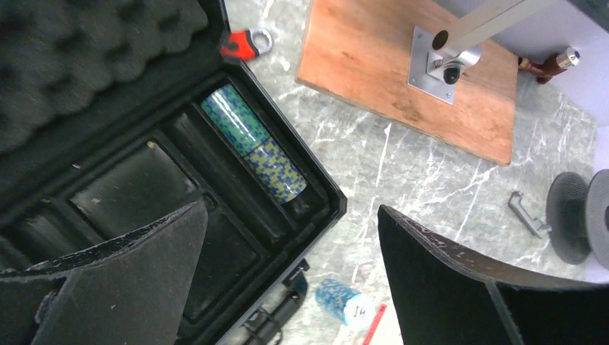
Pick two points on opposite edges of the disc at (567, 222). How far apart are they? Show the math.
Physical size ≈ 19.1 cm
Endpoints: (565, 172), (569, 263)
Size in pixels = sqrt((569 - 565)^2 + (263 - 172)^2) = 91 px
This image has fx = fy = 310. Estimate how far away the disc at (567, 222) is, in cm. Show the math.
Depth = focal length * physical size / size in pixels = 310 * 19.1 / 91 = 65.1 cm
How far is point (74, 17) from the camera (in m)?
0.212
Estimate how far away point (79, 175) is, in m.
0.268
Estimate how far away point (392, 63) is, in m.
0.459
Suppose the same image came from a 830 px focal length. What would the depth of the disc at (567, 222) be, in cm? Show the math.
Depth = focal length * physical size / size in pixels = 830 * 19.1 / 91 = 174.2 cm
